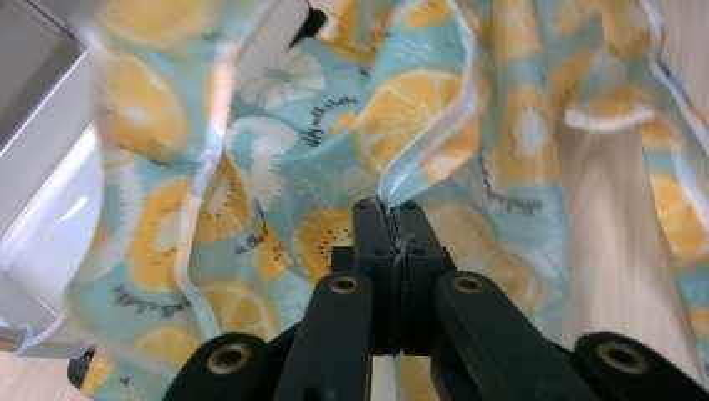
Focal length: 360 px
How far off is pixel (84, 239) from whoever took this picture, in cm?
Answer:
It's 27.6 cm away.
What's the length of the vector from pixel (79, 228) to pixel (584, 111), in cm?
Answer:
I'd say 36.7 cm.
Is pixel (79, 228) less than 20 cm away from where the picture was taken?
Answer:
no
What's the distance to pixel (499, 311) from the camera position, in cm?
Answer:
The camera is 6.3 cm from pixel (499, 311).
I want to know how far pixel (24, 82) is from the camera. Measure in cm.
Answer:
It's roughly 115.1 cm from the lens.
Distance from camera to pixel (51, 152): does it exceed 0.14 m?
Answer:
yes
